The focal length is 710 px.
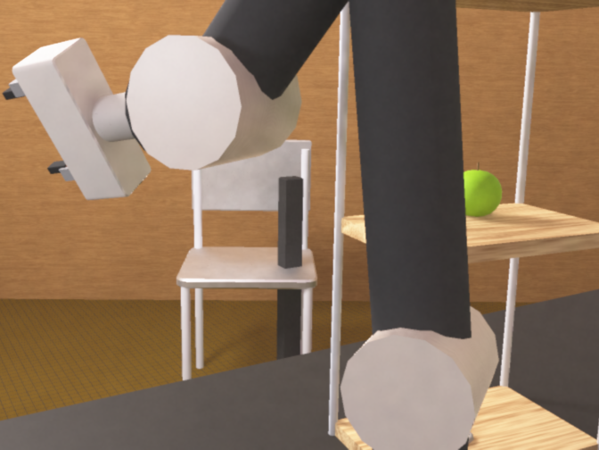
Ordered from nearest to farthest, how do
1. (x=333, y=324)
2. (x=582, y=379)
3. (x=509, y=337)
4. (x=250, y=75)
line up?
(x=250, y=75) → (x=333, y=324) → (x=509, y=337) → (x=582, y=379)

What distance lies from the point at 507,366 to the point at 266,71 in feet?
2.020

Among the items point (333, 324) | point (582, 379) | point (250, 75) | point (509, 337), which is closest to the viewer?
point (250, 75)

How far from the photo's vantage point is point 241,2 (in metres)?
0.555

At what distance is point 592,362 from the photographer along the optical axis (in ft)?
3.711

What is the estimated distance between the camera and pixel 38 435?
0.876 metres

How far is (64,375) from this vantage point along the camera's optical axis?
2.561m

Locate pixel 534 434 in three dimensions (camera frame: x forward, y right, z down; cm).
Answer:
(86.5, 28.6, 25.5)

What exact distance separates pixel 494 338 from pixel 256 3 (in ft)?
1.147

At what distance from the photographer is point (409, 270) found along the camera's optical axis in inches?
21.61

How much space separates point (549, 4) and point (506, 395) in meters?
0.510

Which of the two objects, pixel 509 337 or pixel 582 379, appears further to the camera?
pixel 582 379

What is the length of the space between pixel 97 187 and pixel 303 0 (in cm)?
29.4

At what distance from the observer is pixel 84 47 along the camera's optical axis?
25.91 inches

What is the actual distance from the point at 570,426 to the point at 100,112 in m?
0.672

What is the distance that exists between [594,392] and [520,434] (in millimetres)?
223

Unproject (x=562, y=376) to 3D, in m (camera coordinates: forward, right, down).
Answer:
(1.075, 0.398, 0.229)

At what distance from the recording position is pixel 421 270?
54.7 centimetres

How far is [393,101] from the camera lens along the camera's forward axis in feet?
1.735

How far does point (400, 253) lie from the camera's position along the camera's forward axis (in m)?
0.549

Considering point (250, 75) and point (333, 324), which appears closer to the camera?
point (250, 75)

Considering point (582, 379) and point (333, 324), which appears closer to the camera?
point (333, 324)

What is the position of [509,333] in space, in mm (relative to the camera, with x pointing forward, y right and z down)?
(979, 290, 149)
